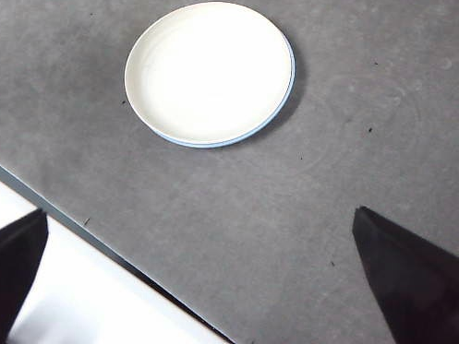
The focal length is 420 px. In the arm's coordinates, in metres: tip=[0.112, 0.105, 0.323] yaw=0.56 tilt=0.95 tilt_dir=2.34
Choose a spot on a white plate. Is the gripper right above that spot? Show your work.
White plate: at (210, 69)
Spot straight below the gripper: (295, 327)
Offset right in the picture ≈ -0.070 m
Offset up in the picture ≈ 0.289 m
Picture right, in the arm's axes = (cos(yaw), sin(yaw)) = (cos(0.56), sin(0.56)) = (0.847, 0.531)
Picture up, in the arm's axes = (-sin(yaw), cos(yaw)) = (-0.531, 0.847)
Move = offset right × picture right + offset up × picture up = -0.070 × (0.847, 0.531) + 0.289 × (-0.531, 0.847) = (-0.213, 0.208) m
New position = tip + move = (0.112, 0.105) + (-0.213, 0.208) = (-0.101, 0.313) m
Length of the move = √((-0.213)² + 0.208²) = 0.298 m
Lined up (within 0.02 m)? 0.298 ≥ 0.02, so no
